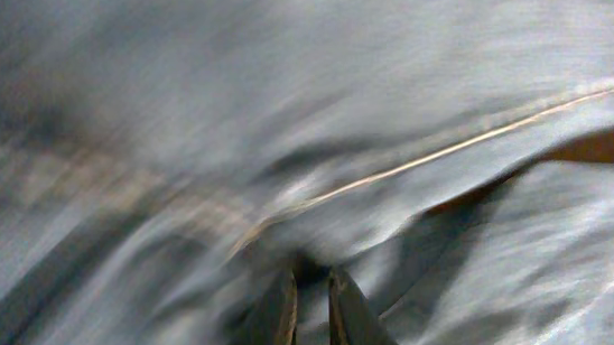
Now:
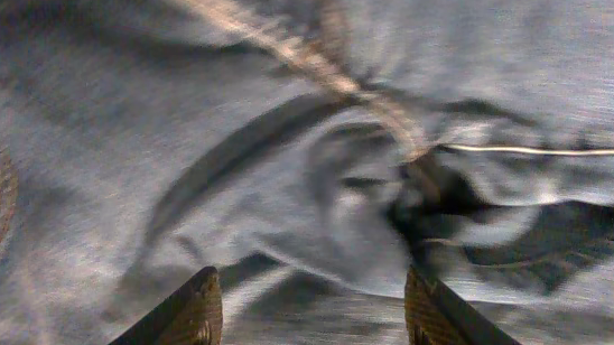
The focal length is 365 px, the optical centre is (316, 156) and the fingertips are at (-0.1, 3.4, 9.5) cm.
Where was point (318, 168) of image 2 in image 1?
[137, 298]
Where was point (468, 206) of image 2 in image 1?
[323, 271]
